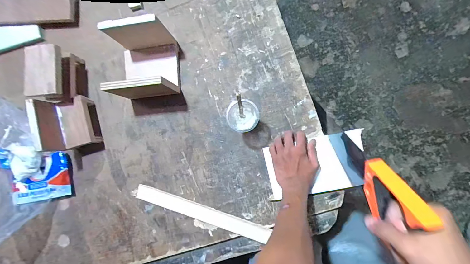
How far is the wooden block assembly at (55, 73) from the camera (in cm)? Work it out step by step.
Edges: (23, 73), (87, 73)
Physical span across the line of sight ≈ 16.6 cm
Span in pixels = 87 - 23 = 64 px
Focal length ≈ 230 px
Distance from the camera = focal length · physical span / span in pixels = 230 · 16.6 / 64 = 59.7 cm
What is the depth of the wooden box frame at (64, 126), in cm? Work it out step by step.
Edges: (28, 123), (99, 123)
Physical span across the line of sight ≈ 18.1 cm
Span in pixels = 99 - 28 = 71 px
Distance from the camera = focal length · physical span / span in pixels = 230 · 18.1 / 71 = 58.6 cm
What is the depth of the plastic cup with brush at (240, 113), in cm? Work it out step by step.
Edges: (227, 107), (256, 125)
Physical span across the line of sight ≈ 8.2 cm
Span in pixels = √((256 - 227)² + (125 - 107)²) = 34 px
Distance from the camera = focal length · physical span / span in pixels = 230 · 8.2 / 34 = 55.5 cm
